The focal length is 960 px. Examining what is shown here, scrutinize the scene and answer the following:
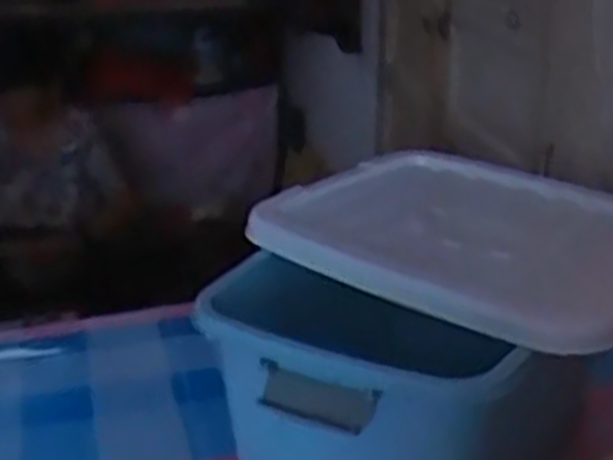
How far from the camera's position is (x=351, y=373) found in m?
0.759

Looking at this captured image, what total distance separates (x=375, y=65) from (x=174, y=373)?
2.822ft

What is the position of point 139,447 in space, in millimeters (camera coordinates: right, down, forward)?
(-169, 222, 1000)

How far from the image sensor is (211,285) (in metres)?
0.843

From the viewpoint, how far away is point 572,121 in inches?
44.81

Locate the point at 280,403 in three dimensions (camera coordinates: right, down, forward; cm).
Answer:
(-2.1, 13.8, 77.4)

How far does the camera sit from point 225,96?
7.144 feet

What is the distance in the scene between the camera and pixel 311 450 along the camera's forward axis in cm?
79.5

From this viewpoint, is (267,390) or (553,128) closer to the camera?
(267,390)

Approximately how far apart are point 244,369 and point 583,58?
589mm

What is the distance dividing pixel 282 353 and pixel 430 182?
0.307 metres

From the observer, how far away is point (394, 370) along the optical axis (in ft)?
2.458

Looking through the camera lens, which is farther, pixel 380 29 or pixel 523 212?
pixel 380 29

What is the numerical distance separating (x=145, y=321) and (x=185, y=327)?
2.59 inches

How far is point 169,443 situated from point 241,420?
22.7 centimetres

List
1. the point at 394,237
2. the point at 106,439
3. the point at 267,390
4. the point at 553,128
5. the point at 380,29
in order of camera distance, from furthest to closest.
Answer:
the point at 380,29 > the point at 553,128 > the point at 106,439 > the point at 394,237 > the point at 267,390

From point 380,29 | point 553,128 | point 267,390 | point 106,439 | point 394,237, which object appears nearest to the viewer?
point 267,390

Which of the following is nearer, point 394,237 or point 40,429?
point 394,237

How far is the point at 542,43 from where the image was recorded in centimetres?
117.5

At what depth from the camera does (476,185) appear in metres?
1.008

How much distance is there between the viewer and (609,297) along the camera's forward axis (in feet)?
2.591

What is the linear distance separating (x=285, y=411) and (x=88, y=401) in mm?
345

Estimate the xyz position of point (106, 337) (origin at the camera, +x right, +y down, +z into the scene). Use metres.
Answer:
(-0.232, 0.125, 1.147)
